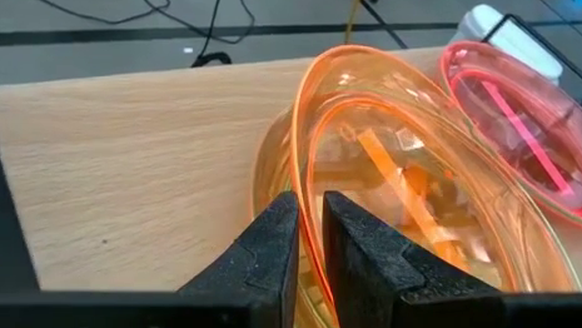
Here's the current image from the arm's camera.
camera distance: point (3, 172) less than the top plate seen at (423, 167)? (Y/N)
Y
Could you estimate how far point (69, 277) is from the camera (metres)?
That's 0.116 metres.
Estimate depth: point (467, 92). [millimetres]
The depth is 271 millimetres.
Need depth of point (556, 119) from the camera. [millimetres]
Around 294 millimetres.
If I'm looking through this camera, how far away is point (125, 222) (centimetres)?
Its depth is about 13.0 centimetres.
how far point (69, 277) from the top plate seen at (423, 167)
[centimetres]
Around 15.9 centimetres.
